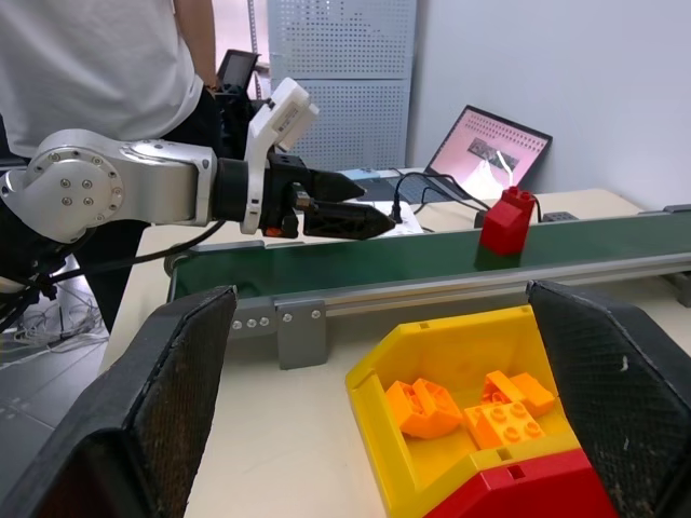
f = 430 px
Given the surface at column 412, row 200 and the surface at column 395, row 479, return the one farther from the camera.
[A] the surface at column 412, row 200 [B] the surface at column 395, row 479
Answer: [A] the surface at column 412, row 200
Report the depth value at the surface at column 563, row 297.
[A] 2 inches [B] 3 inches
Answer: [B] 3 inches
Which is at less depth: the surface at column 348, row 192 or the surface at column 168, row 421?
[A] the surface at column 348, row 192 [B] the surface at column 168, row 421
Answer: [B] the surface at column 168, row 421
